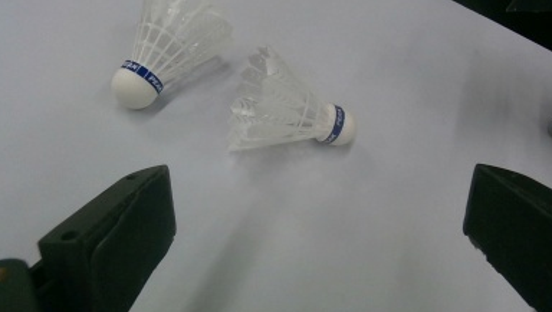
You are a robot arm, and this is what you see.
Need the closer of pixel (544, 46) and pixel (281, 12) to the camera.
pixel (281, 12)

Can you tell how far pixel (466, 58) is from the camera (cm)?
30.8 cm

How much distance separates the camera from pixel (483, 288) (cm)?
18.0 cm

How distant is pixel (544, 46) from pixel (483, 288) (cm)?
33.7 cm

